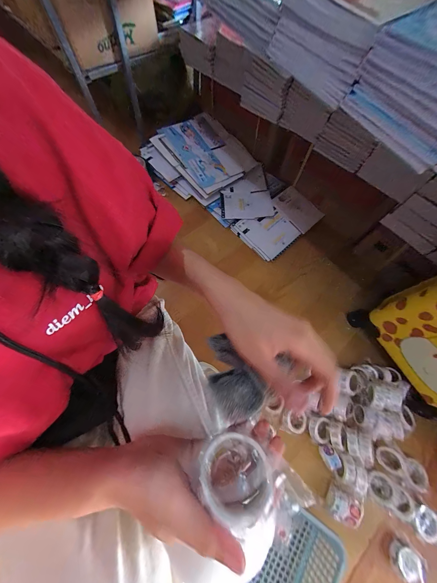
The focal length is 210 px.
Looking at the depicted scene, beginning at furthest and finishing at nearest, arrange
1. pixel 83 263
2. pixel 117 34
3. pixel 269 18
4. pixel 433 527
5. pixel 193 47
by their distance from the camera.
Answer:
pixel 193 47 > pixel 117 34 > pixel 433 527 > pixel 269 18 > pixel 83 263

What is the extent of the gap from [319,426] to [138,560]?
500 mm

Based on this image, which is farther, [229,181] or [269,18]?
[229,181]

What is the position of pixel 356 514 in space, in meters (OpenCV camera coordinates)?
(0.315, 0.509, 0.483)

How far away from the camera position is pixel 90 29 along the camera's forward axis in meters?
0.654

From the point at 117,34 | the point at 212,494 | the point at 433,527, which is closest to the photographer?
the point at 212,494

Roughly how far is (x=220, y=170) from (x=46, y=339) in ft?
2.724

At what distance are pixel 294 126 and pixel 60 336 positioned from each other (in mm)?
840

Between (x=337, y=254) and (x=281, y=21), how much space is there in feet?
2.258

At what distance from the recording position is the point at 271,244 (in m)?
0.749

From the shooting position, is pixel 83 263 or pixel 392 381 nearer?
pixel 83 263

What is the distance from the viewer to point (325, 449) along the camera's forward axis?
0.537 meters

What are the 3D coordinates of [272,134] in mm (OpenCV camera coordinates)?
(204, -591, 799)

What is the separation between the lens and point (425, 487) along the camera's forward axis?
514 millimetres

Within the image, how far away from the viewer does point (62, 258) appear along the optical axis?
16.5cm

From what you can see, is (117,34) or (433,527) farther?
(117,34)

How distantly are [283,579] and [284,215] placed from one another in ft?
3.254

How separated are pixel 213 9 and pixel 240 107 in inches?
18.88

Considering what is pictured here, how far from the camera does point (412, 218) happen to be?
0.584m

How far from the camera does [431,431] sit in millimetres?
620

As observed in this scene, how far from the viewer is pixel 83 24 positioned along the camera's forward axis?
0.649 meters

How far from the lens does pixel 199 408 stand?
0.257m

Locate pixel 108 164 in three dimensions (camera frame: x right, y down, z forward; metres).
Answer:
(-0.090, -0.104, 0.173)
